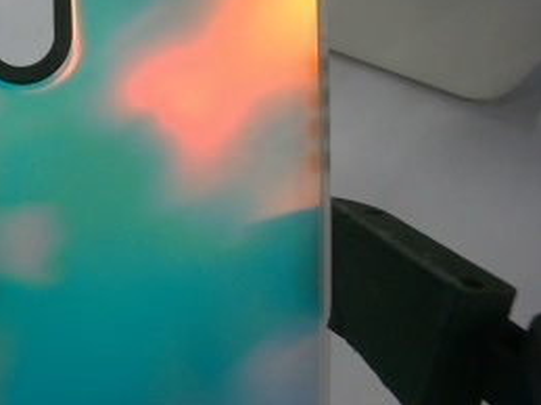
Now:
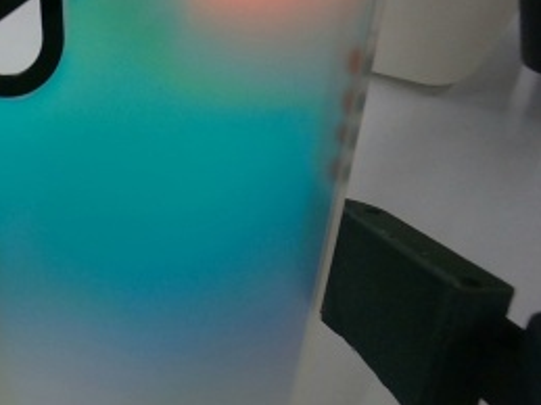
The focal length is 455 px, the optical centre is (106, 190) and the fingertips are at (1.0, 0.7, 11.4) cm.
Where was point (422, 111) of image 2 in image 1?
[456, 123]
